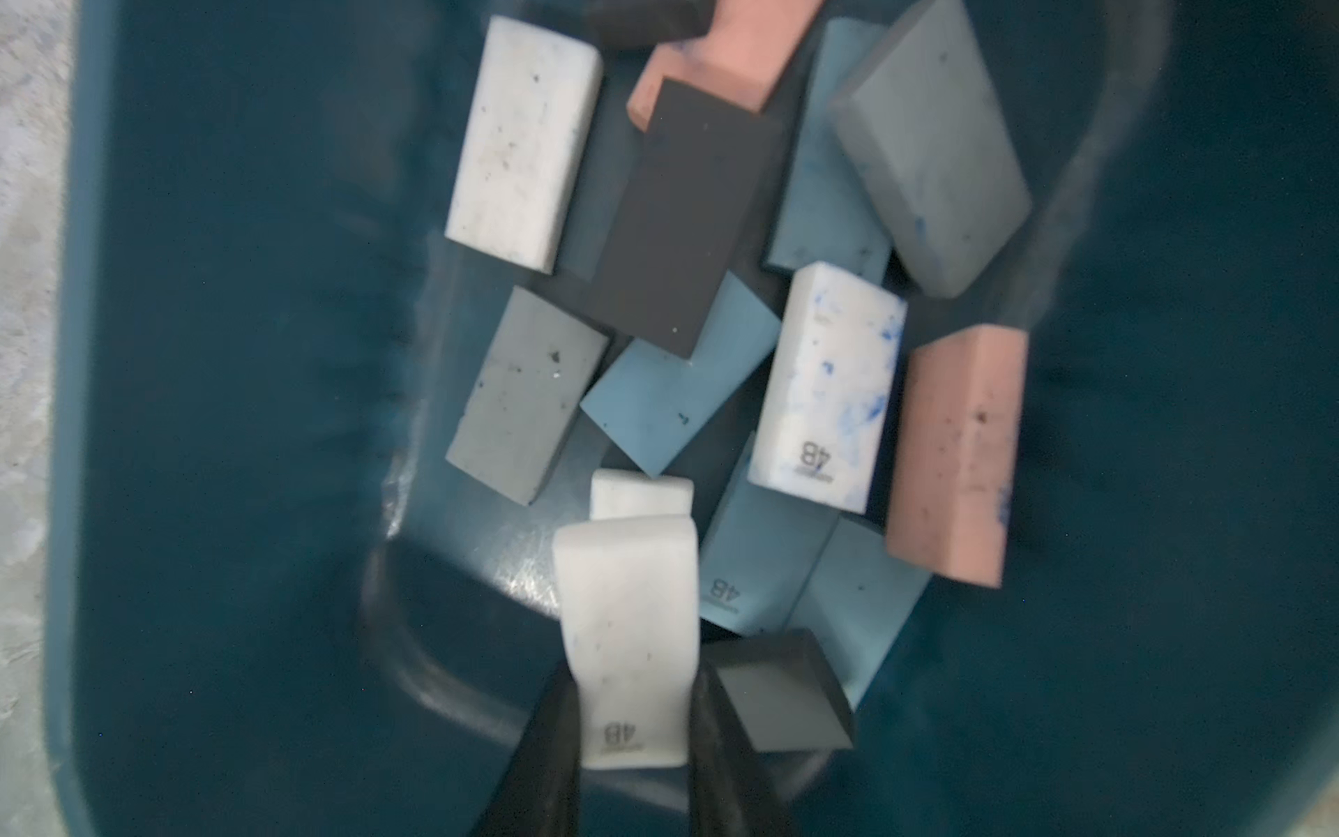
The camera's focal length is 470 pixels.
how wide is the sleeved white eraser seen at [625, 565], more than 6 cm? Reply YES or NO.
NO.
What's the range from the camera to the sleeved white eraser seen at [625, 565]?
8.1 cm.
Next: overall length of the block eraser seen at [950, 498].
4.4 cm.
What length does the sleeved white eraser seen at [625, 565] have?
4.4 cm.
